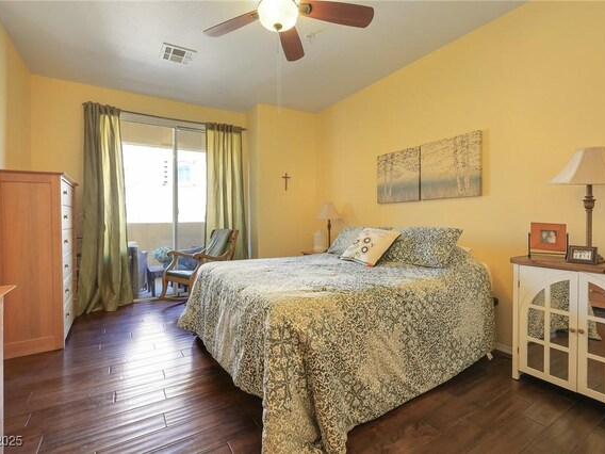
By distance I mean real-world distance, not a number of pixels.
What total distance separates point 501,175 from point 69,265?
379 cm

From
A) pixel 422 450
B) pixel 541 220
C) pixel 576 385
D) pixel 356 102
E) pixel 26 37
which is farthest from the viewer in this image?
pixel 356 102

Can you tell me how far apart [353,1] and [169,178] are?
303 cm

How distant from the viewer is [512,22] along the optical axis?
224cm

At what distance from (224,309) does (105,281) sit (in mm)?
2383

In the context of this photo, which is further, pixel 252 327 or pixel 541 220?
pixel 541 220

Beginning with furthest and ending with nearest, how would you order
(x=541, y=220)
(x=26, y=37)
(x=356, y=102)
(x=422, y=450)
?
(x=356, y=102) > (x=26, y=37) > (x=541, y=220) > (x=422, y=450)

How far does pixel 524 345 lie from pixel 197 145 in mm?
4139

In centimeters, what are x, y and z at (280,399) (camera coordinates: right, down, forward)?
(-9, 71, 123)

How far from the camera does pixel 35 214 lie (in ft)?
7.62

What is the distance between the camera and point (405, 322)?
5.45 ft

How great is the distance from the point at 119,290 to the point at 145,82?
2.40 metres

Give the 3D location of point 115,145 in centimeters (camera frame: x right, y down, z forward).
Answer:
(-221, -96, 355)

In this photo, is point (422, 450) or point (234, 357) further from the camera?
point (234, 357)

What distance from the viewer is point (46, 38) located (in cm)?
257

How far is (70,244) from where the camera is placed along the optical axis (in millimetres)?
2834

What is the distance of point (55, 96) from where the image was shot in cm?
332

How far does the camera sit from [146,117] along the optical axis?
12.5 feet

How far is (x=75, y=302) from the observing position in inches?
122

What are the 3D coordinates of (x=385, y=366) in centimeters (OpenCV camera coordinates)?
(43, 73, 157)

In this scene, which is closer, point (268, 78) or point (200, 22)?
point (200, 22)

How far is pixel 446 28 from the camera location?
244 cm

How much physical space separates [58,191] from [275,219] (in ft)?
7.95
